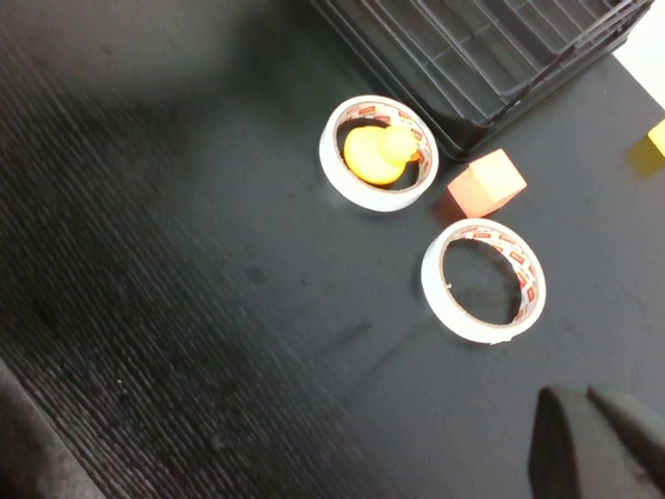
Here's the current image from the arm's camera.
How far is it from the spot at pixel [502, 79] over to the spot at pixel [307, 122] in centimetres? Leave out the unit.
19.6
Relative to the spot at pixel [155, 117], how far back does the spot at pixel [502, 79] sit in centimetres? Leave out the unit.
11.3
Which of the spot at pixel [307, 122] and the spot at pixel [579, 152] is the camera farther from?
spot at pixel [579, 152]
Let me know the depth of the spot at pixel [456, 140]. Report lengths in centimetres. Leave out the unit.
52.7
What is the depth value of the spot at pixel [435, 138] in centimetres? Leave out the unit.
53.9
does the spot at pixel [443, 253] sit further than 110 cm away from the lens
no
